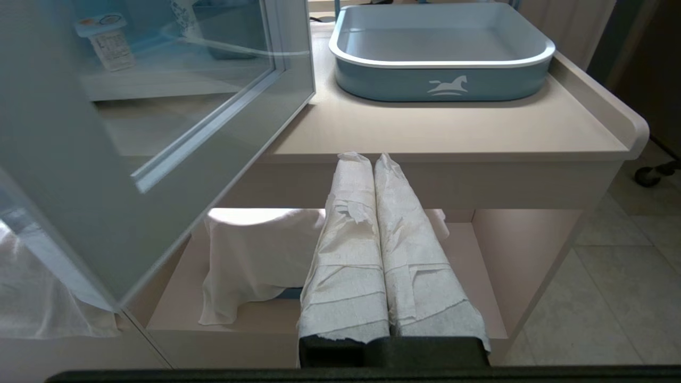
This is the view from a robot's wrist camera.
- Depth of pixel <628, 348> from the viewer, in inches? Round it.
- 44 inches
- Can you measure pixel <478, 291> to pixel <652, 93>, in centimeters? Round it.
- 193 centimeters
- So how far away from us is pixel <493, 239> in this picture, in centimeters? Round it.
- 84 centimeters
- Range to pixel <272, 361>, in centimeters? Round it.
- 85 centimeters
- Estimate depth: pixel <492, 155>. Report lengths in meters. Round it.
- 0.42 meters
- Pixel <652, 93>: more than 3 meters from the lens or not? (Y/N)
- N
